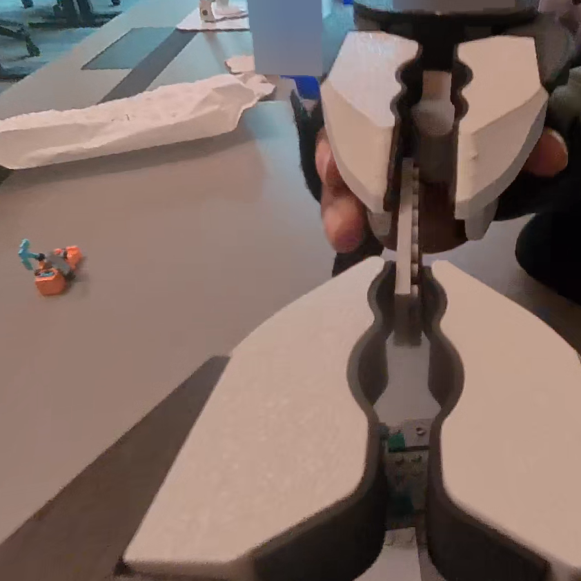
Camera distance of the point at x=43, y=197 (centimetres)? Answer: 52.7
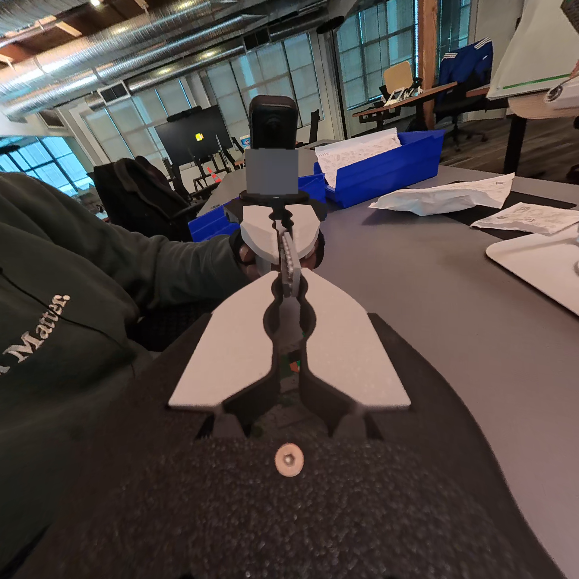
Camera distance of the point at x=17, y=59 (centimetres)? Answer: 369.4
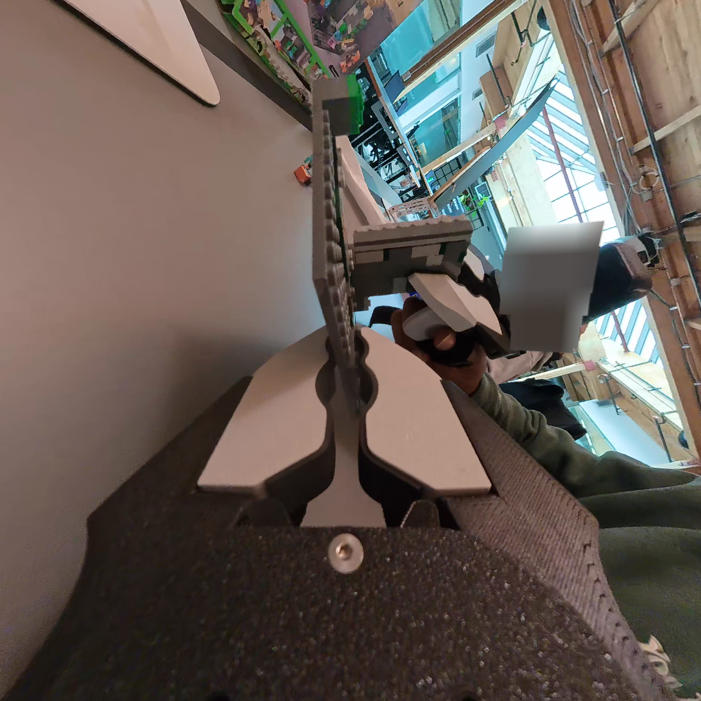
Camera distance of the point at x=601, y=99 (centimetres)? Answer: 380.2
